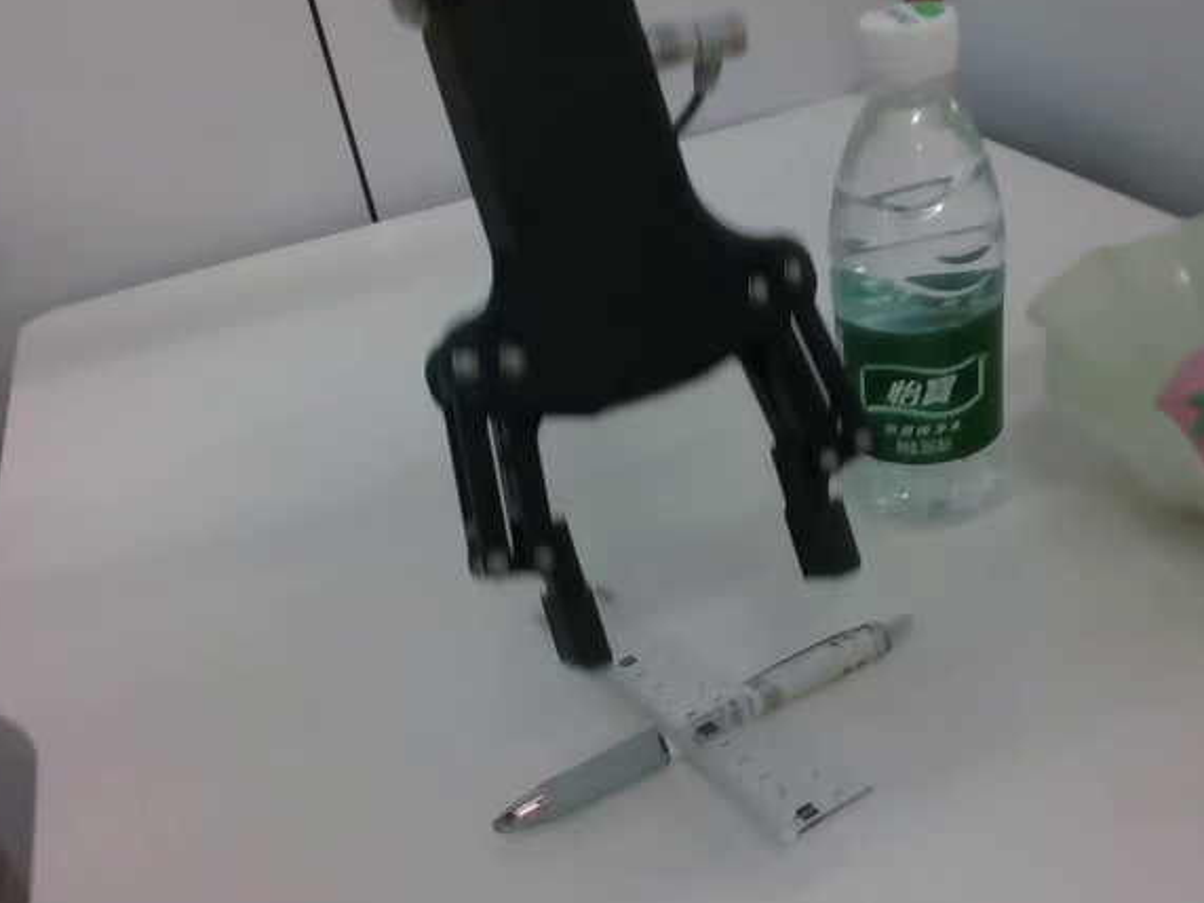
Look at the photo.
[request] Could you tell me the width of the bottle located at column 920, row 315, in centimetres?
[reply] About 5.8 cm.
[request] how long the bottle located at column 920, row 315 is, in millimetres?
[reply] About 182 mm.
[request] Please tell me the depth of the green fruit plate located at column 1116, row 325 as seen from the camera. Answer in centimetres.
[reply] About 51.2 cm.
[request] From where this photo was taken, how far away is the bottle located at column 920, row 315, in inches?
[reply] About 17.0 in.
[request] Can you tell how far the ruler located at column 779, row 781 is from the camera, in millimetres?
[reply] About 368 mm.
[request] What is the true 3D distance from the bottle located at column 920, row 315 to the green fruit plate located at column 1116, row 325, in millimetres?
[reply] About 124 mm.
